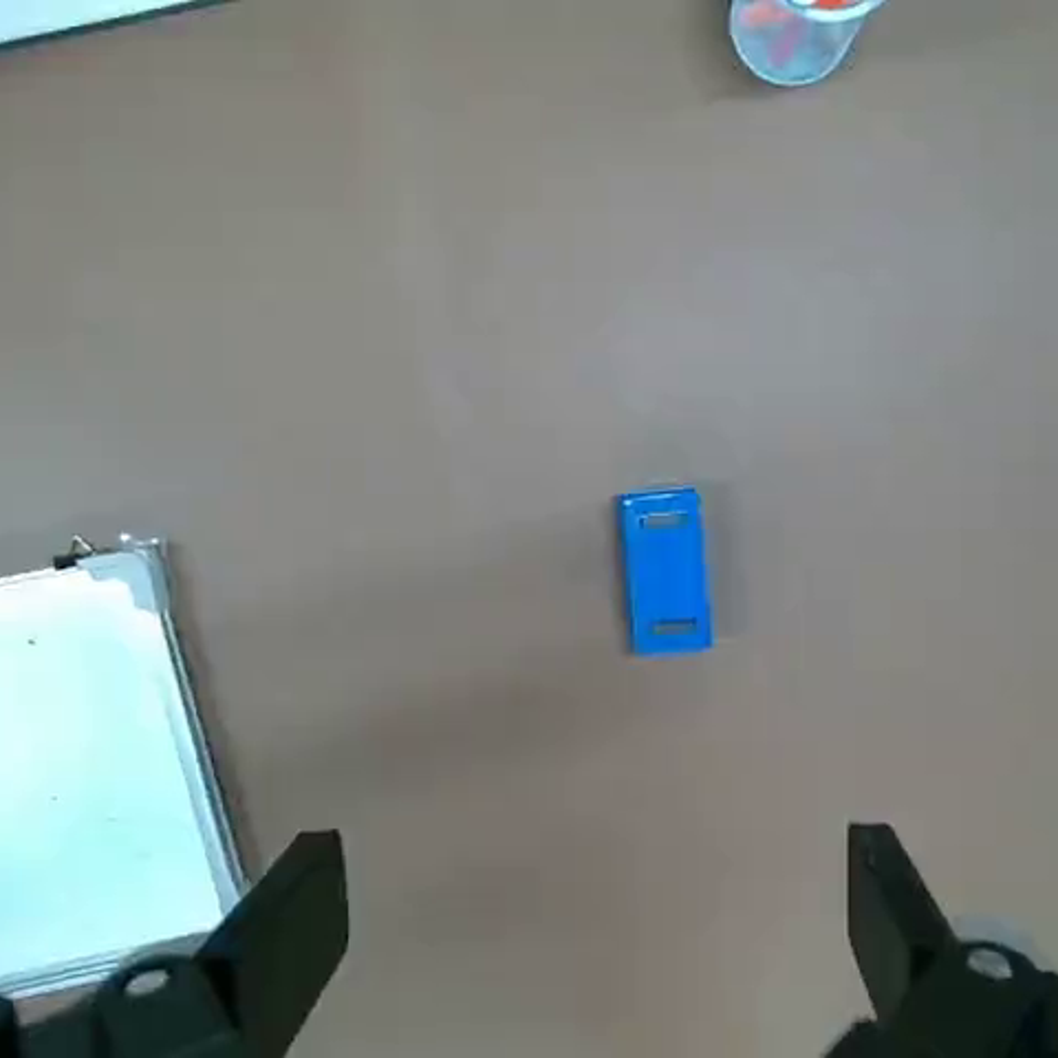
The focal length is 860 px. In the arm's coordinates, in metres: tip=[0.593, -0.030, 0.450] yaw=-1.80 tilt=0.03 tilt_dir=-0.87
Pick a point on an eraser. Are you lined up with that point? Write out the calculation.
Eraser: pixel (664, 574)
Where the gripper would land: (628, 562)
Error right in the picture ≈ 0.023 m
Error up in the picture ≈ -0.008 m
Picture right, in the arm's axes = (cos(yaw), sin(yaw)) = (cos(-1.80), sin(-1.80)) = (-0.227, -0.974)
Picture up, in the arm's axes = (-sin(yaw), cos(yaw)) = (0.974, -0.227)
Move = error right * picture right + error up * picture up = 0.023 * (-0.227, -0.974) + (-0.008) * (0.974, -0.227) = (-0.013, -0.021) m
Goal = tip + move = (0.593, -0.030) + (-0.013, -0.021) = (0.580, -0.051) m
Length of the move = sqrt((-0.013)^2 + (-0.021)^2) = 0.025 m
Lined up (within 0.02 m)? 0.025 >= 0.02, so no
